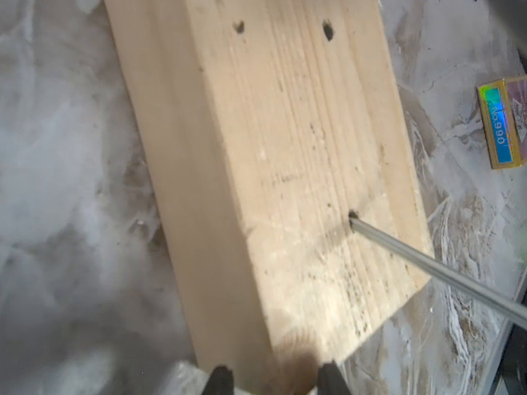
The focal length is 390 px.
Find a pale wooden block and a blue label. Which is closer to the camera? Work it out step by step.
Pale wooden block: at (255, 60), depth ≈ 9.4 cm
Blue label: at (500, 126), depth ≈ 27.6 cm
Comparison: 9.4 < 27.6
Closer: pale wooden block
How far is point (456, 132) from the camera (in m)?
0.253
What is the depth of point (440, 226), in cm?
22.4
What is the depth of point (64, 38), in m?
0.103
